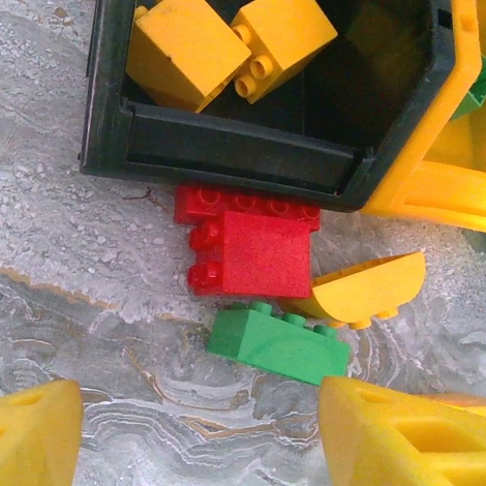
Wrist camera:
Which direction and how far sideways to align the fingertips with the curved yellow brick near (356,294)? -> Right by 6.6 cm
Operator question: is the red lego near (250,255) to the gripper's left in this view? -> No
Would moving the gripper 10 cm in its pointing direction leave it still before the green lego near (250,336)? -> No
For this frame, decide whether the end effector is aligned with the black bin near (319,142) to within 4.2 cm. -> No
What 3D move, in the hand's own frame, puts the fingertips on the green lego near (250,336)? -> Right by 2.0 cm, down by 2.3 cm and forward by 5.4 cm
